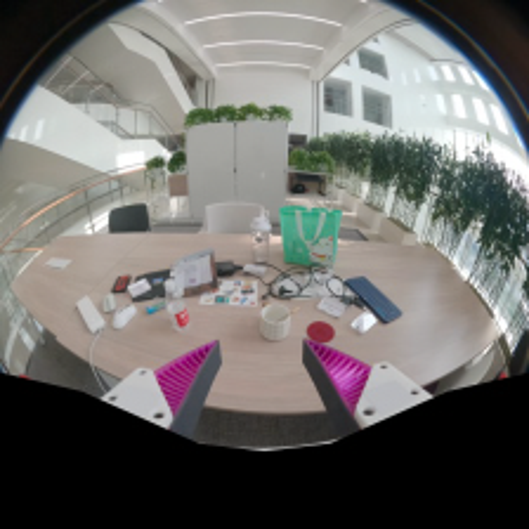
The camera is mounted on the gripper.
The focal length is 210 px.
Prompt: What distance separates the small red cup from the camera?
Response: Somewhere near 23.2 in.

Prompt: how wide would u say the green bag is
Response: About 9.4 in, judging by the image.

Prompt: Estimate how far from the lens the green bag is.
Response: It's about 33.7 in away.

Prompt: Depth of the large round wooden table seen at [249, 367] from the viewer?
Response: The camera is 19.6 in from the large round wooden table.

